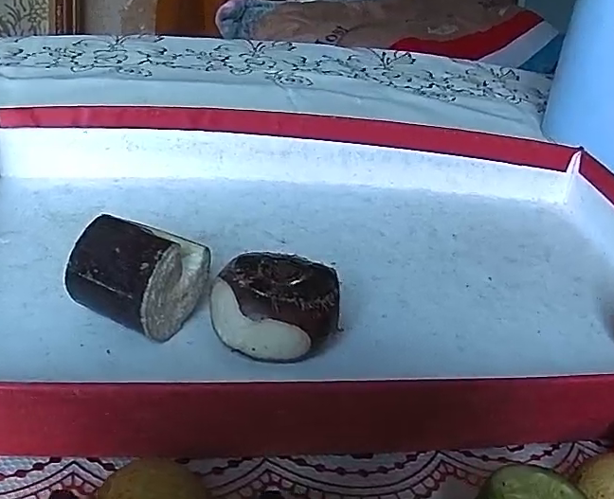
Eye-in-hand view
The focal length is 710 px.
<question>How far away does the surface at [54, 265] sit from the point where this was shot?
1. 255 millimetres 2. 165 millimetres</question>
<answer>1.</answer>
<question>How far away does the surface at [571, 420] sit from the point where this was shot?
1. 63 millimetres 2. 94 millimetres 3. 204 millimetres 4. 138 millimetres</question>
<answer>3.</answer>
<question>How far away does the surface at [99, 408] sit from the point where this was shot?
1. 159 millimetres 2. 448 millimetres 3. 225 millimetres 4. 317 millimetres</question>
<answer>1.</answer>
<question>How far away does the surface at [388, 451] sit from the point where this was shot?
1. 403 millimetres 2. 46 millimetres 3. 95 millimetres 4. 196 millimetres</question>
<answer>4.</answer>
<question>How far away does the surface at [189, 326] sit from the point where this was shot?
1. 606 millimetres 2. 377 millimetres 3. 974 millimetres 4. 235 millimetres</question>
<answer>4.</answer>
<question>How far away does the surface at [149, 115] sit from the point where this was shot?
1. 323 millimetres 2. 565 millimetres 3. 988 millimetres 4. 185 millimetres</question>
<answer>1.</answer>
